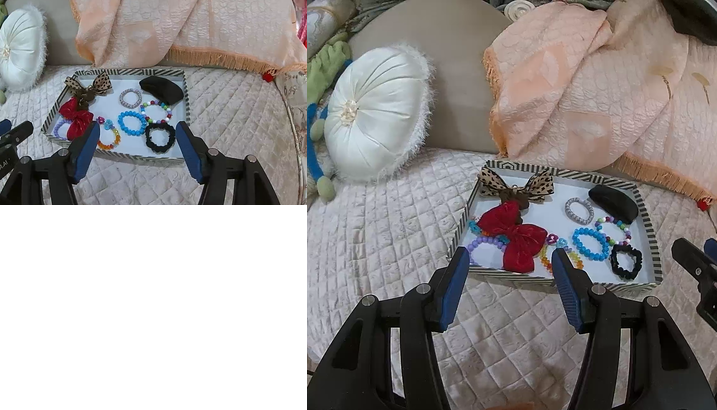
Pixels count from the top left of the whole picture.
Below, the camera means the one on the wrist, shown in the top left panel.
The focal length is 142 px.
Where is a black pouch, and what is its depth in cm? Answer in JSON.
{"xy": [162, 90], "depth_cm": 32.4}
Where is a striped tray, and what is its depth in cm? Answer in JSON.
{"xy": [185, 101], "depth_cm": 30.3}
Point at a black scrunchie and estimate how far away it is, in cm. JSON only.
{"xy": [160, 138], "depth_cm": 26.9}
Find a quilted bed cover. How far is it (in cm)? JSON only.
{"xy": [237, 120], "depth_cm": 25.9}
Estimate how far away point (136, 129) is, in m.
0.293
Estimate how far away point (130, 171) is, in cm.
23.2
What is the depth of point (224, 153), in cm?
21.8
